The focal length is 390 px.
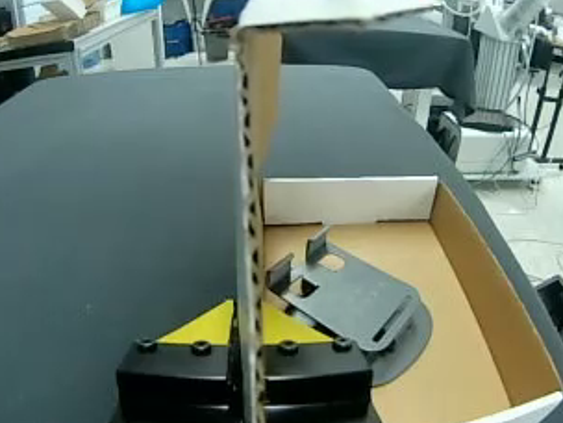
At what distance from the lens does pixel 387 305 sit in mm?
228

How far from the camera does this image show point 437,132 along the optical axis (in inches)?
66.91

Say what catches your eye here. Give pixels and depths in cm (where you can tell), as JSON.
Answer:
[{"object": "stand", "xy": [347, 299], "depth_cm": 23.2}, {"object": "lid", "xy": [258, 119]}]

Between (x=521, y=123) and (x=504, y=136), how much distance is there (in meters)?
0.17

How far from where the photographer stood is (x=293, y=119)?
0.49 m

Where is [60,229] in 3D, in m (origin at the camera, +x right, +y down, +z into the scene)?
(-0.190, 0.019, 0.299)

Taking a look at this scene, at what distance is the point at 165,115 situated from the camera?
0.50 metres

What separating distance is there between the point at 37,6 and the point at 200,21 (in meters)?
1.79

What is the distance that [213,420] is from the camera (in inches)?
2.92

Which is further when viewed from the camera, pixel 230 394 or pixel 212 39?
pixel 212 39

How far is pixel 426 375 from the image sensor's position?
200 mm

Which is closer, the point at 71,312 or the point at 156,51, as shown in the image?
the point at 71,312

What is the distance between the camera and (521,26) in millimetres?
1453

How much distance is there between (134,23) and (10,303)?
1.77m

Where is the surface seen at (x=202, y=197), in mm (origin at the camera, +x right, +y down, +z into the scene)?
(-71, -12, 346)

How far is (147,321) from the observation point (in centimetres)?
23.1

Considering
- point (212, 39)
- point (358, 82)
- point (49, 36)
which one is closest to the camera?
point (358, 82)

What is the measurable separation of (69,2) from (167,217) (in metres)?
1.41
